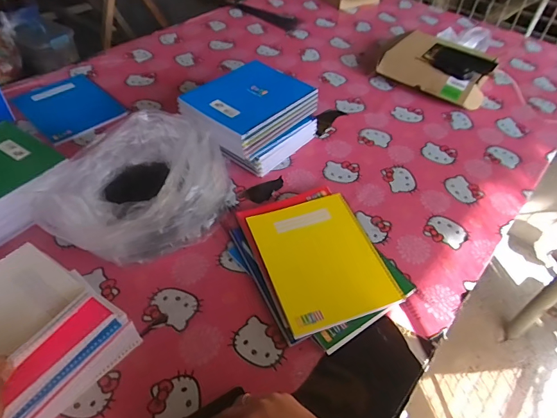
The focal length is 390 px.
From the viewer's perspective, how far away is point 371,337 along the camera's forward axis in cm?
63.0

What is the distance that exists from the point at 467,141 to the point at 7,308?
1032mm

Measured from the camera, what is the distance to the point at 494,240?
792mm

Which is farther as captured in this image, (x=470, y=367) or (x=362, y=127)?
(x=470, y=367)

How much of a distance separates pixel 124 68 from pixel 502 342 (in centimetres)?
178.3

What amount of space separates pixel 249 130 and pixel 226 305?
1.142 feet

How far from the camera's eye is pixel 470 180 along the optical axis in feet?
2.98

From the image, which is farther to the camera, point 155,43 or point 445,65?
point 155,43

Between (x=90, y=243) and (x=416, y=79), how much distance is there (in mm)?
960

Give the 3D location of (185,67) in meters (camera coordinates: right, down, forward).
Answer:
(-0.289, -0.441, 1.216)

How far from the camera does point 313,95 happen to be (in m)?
0.90

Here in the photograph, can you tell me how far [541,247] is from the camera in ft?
6.75

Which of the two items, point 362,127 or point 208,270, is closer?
point 208,270

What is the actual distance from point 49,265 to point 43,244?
0.516 feet

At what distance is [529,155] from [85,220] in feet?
3.58

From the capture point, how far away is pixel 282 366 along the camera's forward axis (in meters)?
0.59

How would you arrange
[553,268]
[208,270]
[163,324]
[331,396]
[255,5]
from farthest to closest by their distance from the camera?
[553,268] → [255,5] → [208,270] → [163,324] → [331,396]

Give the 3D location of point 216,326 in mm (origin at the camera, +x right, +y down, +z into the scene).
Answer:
(-100, 189, 630)

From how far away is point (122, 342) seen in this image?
58.9 centimetres

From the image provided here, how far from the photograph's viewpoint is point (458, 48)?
120.1cm

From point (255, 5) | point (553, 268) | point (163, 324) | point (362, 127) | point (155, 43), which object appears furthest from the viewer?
point (553, 268)

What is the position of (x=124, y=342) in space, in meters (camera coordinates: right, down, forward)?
(-0.233, 0.201, 0.590)

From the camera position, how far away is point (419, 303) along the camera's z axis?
0.68 m
